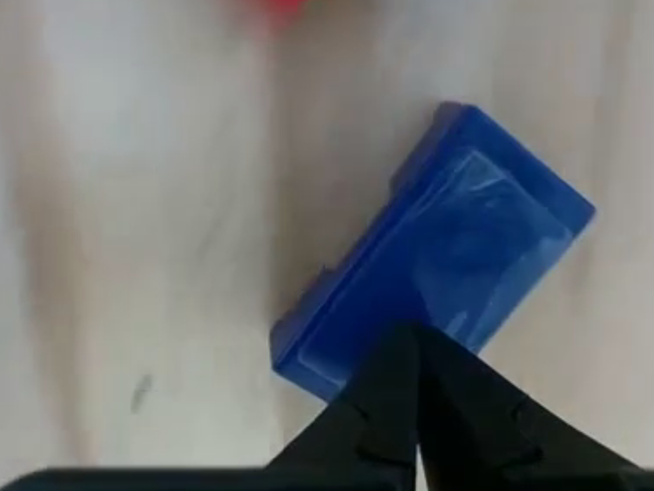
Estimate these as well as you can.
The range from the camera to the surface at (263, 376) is 9 cm.
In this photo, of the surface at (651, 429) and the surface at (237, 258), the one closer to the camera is the surface at (237, 258).
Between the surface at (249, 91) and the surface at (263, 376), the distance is 5 cm.
